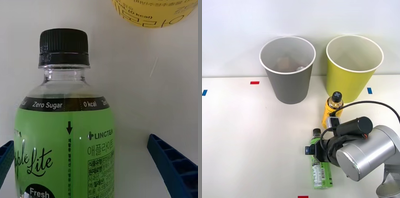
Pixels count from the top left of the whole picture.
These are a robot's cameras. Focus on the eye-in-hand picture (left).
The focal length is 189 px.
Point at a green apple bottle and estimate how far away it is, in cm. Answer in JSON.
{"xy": [63, 161], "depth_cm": 9.2}
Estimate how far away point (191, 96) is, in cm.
13.2
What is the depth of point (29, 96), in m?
0.110
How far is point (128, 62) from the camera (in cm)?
14.1
